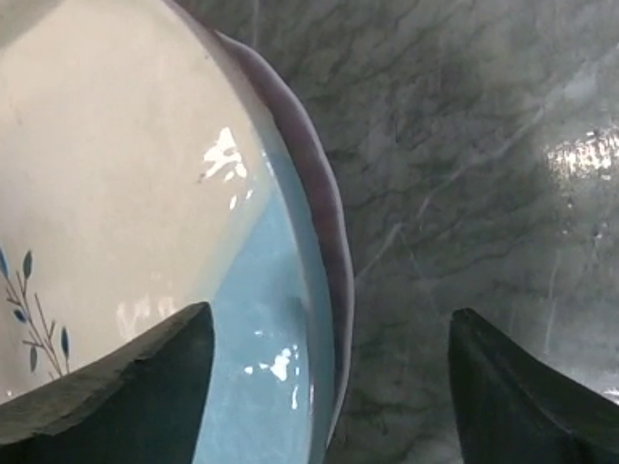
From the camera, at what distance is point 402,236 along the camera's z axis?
0.685 feet

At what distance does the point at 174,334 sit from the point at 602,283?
11.1 centimetres

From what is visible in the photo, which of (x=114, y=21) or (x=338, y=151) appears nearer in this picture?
(x=114, y=21)

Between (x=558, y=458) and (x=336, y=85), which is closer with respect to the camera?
(x=558, y=458)

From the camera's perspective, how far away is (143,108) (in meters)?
0.180

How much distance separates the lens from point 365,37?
213mm

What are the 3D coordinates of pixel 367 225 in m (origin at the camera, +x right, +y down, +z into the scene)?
(0.020, -0.002, 0.219)

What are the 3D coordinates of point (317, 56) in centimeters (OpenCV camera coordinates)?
(0.3, -6.3, 23.0)

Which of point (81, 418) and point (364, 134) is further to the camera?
point (364, 134)

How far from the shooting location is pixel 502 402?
0.092 meters

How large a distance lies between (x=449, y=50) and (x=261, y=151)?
0.077m

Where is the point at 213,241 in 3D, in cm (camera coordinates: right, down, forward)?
(-2.5, 0.3, 16.9)

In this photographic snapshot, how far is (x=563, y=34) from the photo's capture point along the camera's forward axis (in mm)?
164

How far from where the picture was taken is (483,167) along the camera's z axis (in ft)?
0.607

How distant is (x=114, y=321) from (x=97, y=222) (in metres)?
0.033

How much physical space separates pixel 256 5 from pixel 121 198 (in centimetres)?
10.3

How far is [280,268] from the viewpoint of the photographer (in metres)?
0.151

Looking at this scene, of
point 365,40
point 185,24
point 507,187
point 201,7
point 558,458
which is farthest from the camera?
point 201,7

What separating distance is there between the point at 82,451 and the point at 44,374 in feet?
0.619

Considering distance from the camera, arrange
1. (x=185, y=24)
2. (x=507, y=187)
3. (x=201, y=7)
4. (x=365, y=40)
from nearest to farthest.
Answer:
(x=185, y=24) < (x=507, y=187) < (x=365, y=40) < (x=201, y=7)

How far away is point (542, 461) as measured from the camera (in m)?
0.073

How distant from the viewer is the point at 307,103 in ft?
0.773

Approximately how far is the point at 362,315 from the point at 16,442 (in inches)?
6.36
